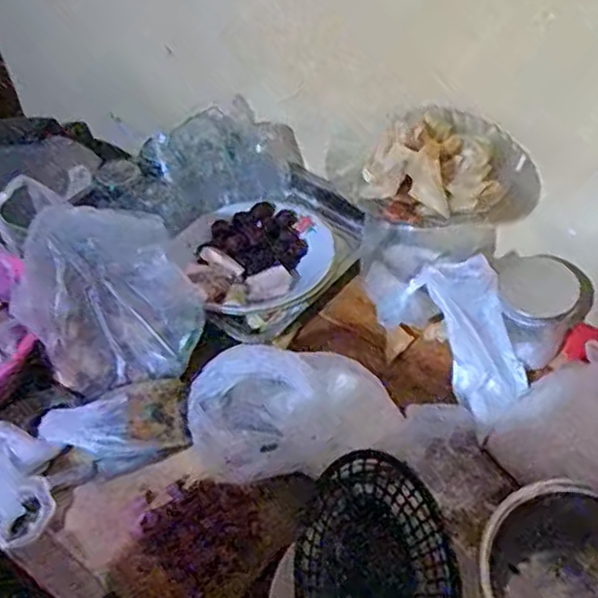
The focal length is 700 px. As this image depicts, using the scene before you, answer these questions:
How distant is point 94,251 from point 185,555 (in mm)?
352

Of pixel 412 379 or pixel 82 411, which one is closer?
pixel 82 411

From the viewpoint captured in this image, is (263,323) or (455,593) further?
(263,323)

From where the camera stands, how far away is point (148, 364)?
752 millimetres

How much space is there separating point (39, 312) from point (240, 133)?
16.06 inches

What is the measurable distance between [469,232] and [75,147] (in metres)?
0.777

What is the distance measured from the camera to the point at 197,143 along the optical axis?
997mm

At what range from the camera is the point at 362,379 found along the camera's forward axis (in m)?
0.757

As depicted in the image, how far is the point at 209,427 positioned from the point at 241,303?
188 millimetres

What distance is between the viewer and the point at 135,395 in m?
0.737

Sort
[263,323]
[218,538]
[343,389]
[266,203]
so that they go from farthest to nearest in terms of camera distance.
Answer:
[266,203] > [263,323] > [343,389] > [218,538]

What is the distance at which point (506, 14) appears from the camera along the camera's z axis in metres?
0.726

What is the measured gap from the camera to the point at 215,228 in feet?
3.140

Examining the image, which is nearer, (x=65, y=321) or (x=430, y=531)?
(x=430, y=531)

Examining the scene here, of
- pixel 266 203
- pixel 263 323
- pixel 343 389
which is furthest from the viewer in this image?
pixel 266 203

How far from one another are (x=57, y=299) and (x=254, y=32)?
479 mm

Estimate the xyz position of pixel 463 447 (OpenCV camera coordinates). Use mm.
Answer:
(170, 154, 716)

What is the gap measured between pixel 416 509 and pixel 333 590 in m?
0.103

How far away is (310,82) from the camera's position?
40.41 inches

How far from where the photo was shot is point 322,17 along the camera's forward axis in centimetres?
94.5

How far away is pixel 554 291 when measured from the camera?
75.8cm

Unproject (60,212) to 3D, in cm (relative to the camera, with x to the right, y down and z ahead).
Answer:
(-27.1, -9.8, 79.8)

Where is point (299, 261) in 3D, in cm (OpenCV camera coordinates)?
(0.0, -4.9, 91.6)
